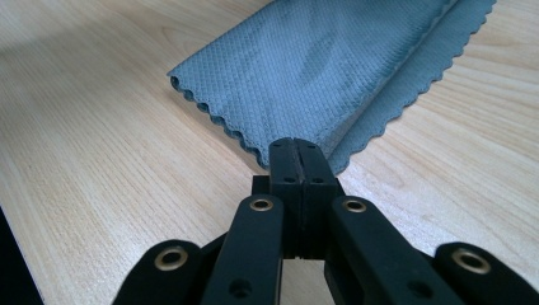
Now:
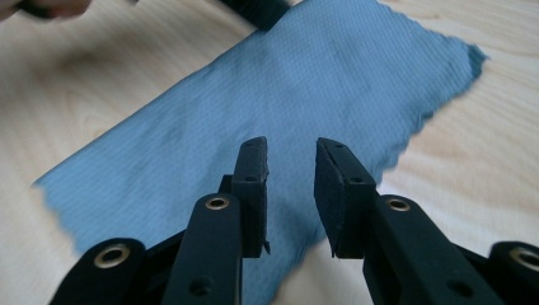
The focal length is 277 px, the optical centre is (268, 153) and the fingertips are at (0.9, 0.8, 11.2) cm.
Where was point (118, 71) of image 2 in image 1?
[201, 11]
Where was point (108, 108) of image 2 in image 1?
[201, 35]
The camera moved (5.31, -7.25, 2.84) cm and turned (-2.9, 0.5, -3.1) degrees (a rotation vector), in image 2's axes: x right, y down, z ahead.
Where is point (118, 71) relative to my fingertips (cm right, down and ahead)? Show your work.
In image 1: (201, 11)
Lens distortion: small
Without the rotation = (201, 11) rotated by (2.9, -0.5, 3.1) degrees = (205, -11)
Disparity in x = 205 - 118 = 87 px
Pixels from centre = 205 - 268 = -63 px
Depth = (focal length * move right - pixels from centre * move ahead) / disparity = (277 * 5.31 - (-63) * 2.84) / 87 = (1470.87 - (-178.92)) / 87 = 1649.79 / 87 = 19.0 cm
Right of the camera = (x - centre x) * depth / focal length = (118 - 268) * 19.0 / 277 = -10.3 cm
Down from the camera = (y - centre y) * depth / focal length = (71 - 153) * 19.0 / 277 = -5.6 cm
Offset = (right, down, depth) - fingertips = (-10.3, -5.6, 19.0) - (0.9, 0.8, 11.2) = (-11.2, -6.4, 7.8) cm
Would closing now pinch that exact spot? no
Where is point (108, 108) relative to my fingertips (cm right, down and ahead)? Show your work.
In image 1: (201, 35)
Lens distortion: small
Without the rotation = (201, 35) rotated by (2.9, -0.5, 3.1) degrees = (204, 14)
Disparity in x = 204 - 108 = 96 px
Pixels from centre = 204 - 268 = -64 px
Depth = (focal length * move right - pixels from centre * move ahead) / disparity = (277 * 5.31 - (-64) * 2.84) / 96 = (1470.87 - (-181.76)) / 96 = 1652.63 / 96 = 17.2 cm
Right of the camera = (x - centre x) * depth / focal length = (108 - 268) * 17.2 / 277 = -9.9 cm
Down from the camera = (y - centre y) * depth / focal length = (108 - 153) * 17.2 / 277 = -2.8 cm
Offset = (right, down, depth) - fingertips = (-9.9, -2.8, 17.2) - (0.9, 0.8, 11.2) = (-10.8, -3.6, 6.0) cm
Would closing now pinch that exact spot? no
